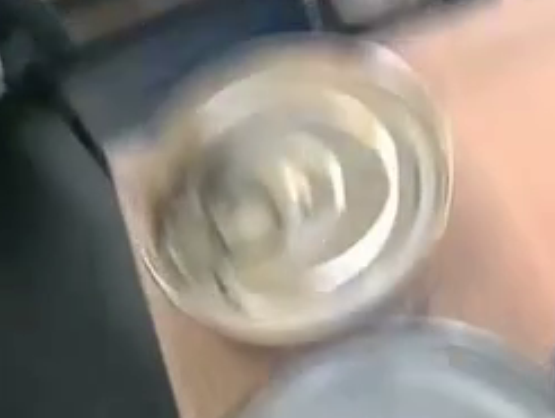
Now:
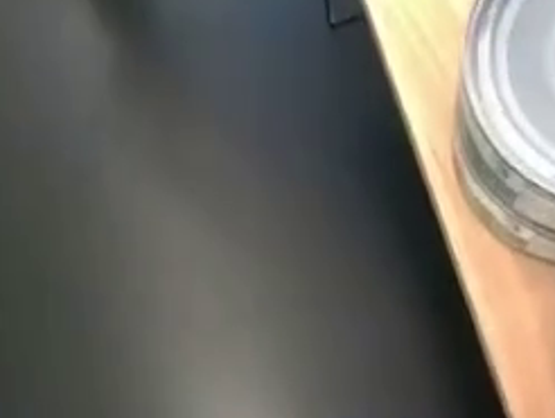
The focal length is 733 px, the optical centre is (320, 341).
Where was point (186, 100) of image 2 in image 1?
[69, 398]
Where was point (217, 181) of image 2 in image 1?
out of view
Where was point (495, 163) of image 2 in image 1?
out of view
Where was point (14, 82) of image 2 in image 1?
out of view
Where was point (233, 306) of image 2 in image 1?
out of view
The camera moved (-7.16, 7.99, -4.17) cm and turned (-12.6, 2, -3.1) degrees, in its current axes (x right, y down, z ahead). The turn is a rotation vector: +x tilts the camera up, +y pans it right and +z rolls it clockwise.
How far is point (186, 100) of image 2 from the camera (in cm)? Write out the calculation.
Same point in image 1: (69, 398)
Lens distortion: small
With the camera's turn undone = (69, 398) rotated by (12.6, -2, 3.1) degrees = (39, 221)
Parallax in x = 39 - 186 = -147 px
Pixels from centre = 39 - 320 = -281 px
Depth = (focal length * move right - pixels from centre * move ahead) / parallax = (733 * (-7.16) - (-281) * (-4.17)) / (-147) = (-5248.28 - 1171.77) / (-147) = -6420.05 / (-147) = 43.7 cm
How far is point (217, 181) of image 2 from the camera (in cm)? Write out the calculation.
Same point in image 1: out of view, so can't triangulate
Depth by eye ~ 42.8 cm
